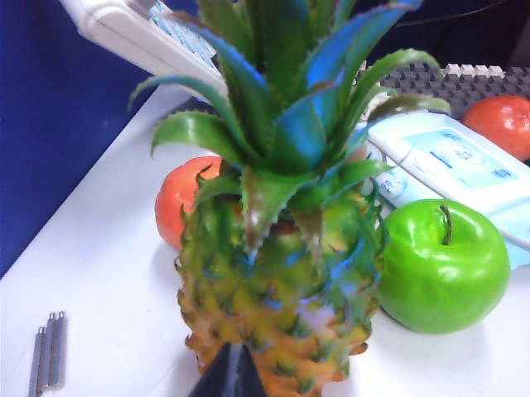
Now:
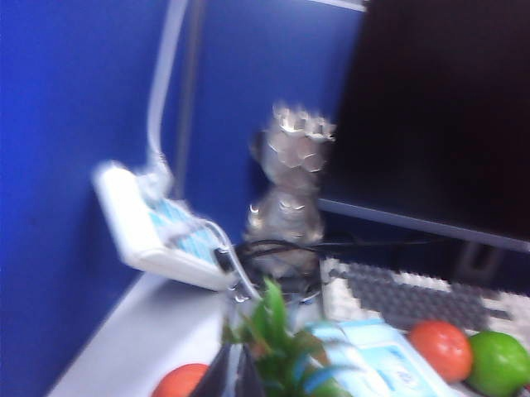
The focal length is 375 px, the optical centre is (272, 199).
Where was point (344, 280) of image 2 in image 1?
hidden
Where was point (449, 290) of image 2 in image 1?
[504, 75]
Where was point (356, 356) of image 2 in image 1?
[402, 141]
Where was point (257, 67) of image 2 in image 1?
out of view
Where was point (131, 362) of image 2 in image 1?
[141, 186]
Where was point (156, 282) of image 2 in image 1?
[157, 114]
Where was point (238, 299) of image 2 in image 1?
hidden
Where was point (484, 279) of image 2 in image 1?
out of view
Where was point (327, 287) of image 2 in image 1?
hidden
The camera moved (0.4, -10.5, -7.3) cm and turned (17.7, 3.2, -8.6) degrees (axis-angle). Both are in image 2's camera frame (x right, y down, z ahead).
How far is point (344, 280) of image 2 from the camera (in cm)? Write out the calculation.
In image 1: hidden, so can't triangulate
Estimated depth: about 58.4 cm
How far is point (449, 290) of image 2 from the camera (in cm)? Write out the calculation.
In image 1: (504, 75)
Lens distortion: small
With the camera's turn undone = (504, 75) rotated by (-17.7, -3.2, 8.6) degrees = (474, 228)
Shift in y = 228 - 290 = -62 px
Pixels from centre = 228 - 199 = 29 px
Depth = (focal length * move down - pixels from centre * move ahead) / shift = (375 * (-10.5) - 29 * (-7.3)) / (-62) = (-3937.5 - (-211.7)) / (-62) = -3725.8 / (-62) = 60.1 cm
